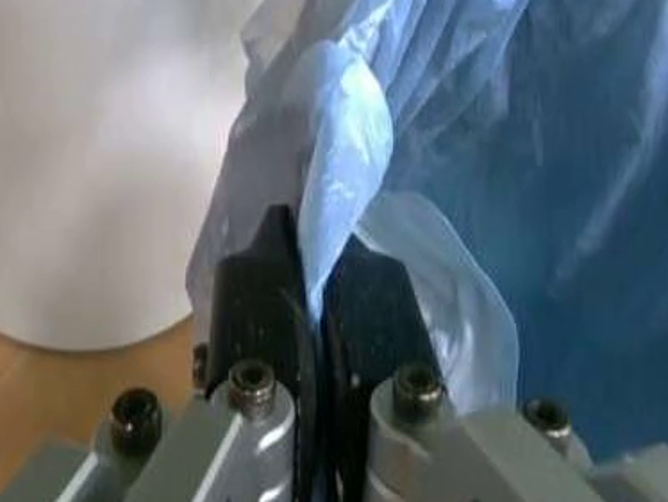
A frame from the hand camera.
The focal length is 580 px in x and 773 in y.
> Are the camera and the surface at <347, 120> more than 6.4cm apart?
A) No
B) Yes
B
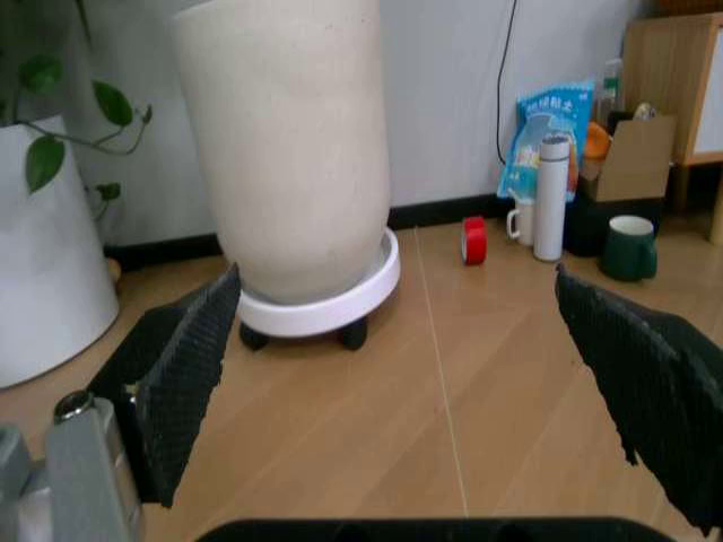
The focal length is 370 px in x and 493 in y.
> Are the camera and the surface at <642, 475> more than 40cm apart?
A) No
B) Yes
B
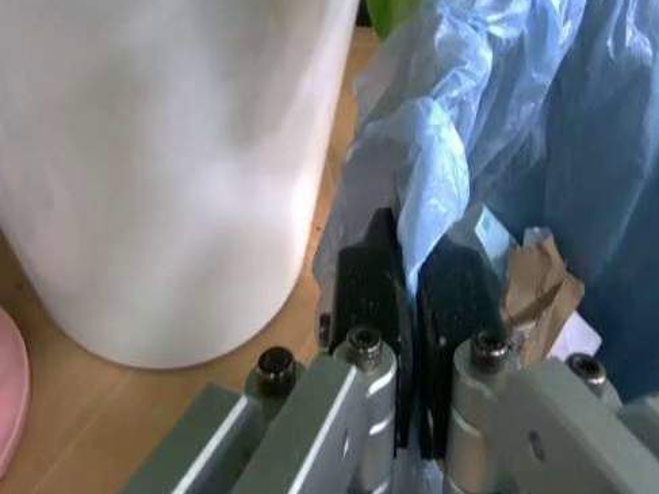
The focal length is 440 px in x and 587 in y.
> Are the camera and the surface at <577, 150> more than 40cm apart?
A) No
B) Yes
A
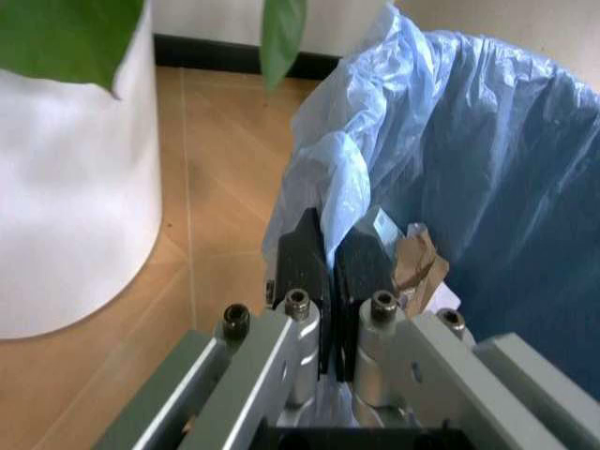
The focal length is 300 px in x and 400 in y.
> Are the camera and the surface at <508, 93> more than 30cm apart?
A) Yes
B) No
B
